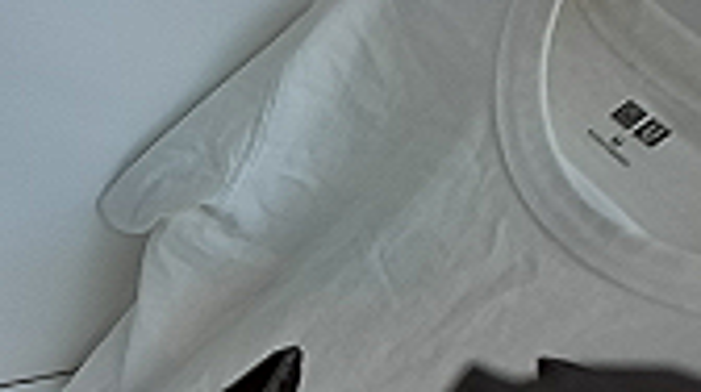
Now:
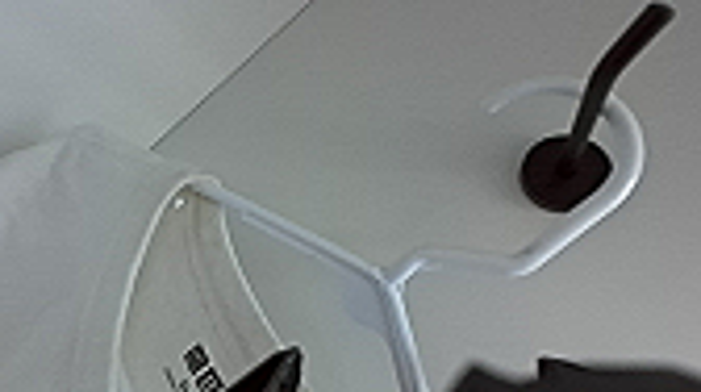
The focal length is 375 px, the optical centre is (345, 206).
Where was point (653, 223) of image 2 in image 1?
out of view
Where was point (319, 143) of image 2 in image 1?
out of view
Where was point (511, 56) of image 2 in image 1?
out of view
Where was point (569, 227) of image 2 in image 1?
out of view
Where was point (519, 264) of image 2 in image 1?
out of view
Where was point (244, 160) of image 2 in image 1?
out of view
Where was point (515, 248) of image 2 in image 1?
out of view
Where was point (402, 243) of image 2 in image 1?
out of view
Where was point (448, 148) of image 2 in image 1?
out of view
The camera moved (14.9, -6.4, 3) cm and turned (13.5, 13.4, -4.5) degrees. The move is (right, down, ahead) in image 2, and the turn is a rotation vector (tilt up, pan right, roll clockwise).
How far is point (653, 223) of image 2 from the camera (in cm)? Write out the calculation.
Same point in image 1: out of view, so can't triangulate
Depth ≈ 20.8 cm
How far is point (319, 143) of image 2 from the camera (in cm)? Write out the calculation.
Same point in image 1: out of view, so can't triangulate
Depth ≈ 30.0 cm
